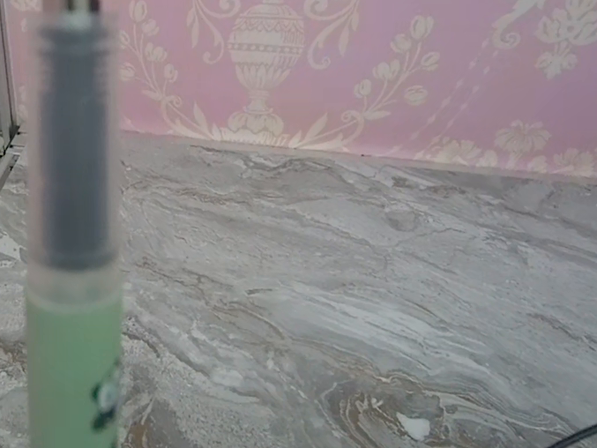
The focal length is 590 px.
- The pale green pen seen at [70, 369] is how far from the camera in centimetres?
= 6.5
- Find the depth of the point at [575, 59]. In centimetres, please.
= 72.1
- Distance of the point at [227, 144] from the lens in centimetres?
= 71.7
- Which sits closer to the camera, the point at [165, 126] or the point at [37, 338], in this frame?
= point at [37, 338]
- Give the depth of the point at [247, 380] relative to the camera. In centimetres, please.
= 48.4
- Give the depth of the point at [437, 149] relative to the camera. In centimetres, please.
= 77.6
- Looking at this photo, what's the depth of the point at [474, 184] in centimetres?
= 73.4
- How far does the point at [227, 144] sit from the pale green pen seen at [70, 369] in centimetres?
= 66.3
